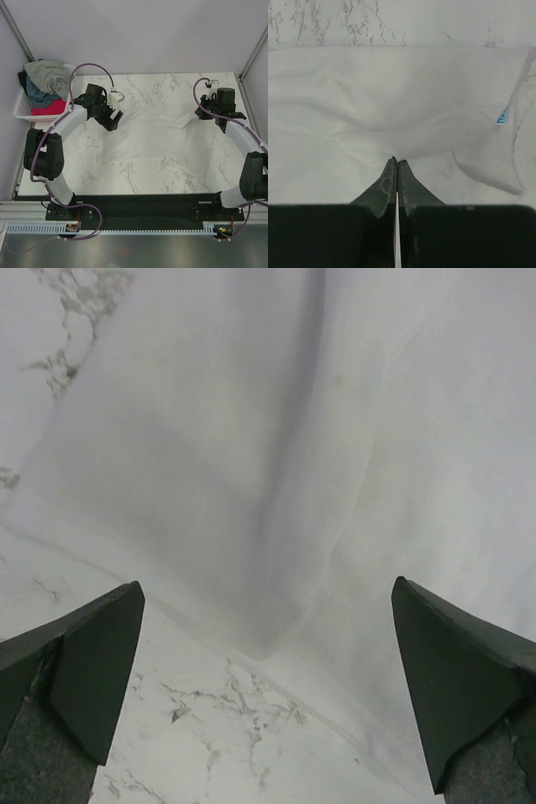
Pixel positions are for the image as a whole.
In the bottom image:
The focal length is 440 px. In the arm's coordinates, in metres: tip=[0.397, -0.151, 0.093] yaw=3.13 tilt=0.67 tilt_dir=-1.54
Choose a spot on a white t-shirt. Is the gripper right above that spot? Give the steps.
White t-shirt: pixel (242, 469)
Spot straight below the gripper: (272, 539)
Error right in the image ≈ -0.014 m
Error up in the image ≈ 0.037 m
Image right, in the arm's axes = (cos(yaw), sin(yaw)) = (cos(3.13), sin(3.13)) = (-1.000, 0.012)
Image up, in the arm's axes = (-sin(yaw), cos(yaw)) = (-0.012, -1.000)
Move = error right × image right + error up × image up = -0.014 × (-1.000, 0.012) + 0.037 × (-0.012, -1.000) = (0.014, -0.037) m
Target = tip + move = (0.397, -0.151) + (0.014, -0.037) = (0.411, -0.188) m
Distance to move = √(0.014² + (-0.037)²) = 0.040 m
Lined up (within 0.02 m)? 0.040 ≥ 0.02, so no
